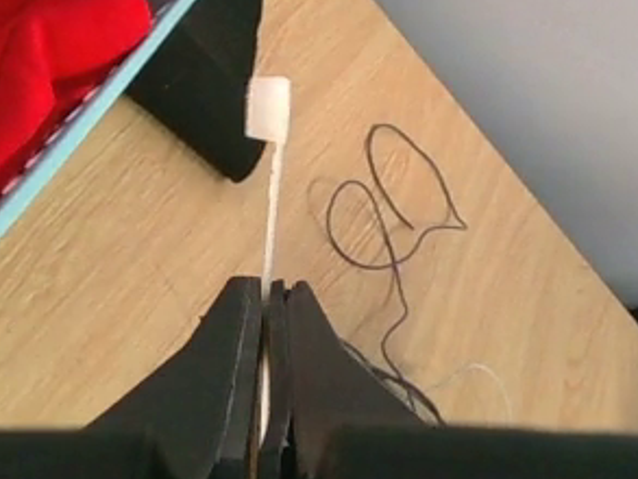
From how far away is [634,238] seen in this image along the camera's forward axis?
84.5 centimetres

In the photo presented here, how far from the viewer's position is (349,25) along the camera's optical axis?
653mm

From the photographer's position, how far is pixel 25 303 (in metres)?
0.336

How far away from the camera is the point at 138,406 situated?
0.290 feet

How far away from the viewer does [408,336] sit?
523 millimetres

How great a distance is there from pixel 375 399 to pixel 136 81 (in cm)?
36.3

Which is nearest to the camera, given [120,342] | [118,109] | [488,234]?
[120,342]

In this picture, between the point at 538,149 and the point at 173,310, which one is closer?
the point at 173,310

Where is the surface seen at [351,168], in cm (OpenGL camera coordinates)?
(2.1, 4.7, -56.3)

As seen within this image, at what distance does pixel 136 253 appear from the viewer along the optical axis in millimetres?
391

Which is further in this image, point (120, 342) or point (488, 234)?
point (488, 234)

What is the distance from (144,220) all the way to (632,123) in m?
0.530

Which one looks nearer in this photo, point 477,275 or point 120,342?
point 120,342

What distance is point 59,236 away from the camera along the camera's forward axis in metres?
0.363

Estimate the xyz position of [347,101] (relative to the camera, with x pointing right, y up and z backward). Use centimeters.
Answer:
(1.9, 9.7, -59.8)

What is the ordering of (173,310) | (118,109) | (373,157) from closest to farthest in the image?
1. (173,310)
2. (118,109)
3. (373,157)

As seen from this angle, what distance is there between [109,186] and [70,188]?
0.076 feet

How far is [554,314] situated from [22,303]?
18.38 inches

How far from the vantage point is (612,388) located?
2.315ft

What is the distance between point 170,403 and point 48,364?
0.862 feet

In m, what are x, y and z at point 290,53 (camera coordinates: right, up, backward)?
(-0.020, 0.126, -0.572)

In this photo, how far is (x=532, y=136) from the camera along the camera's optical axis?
0.809m

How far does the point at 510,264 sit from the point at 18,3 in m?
0.456
